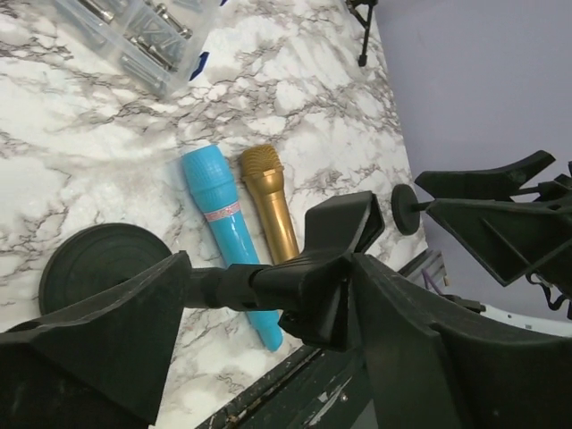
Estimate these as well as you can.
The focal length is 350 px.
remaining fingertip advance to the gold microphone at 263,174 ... 8.0 in
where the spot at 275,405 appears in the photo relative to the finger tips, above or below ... below
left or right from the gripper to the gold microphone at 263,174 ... left
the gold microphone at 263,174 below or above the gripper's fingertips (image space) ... above
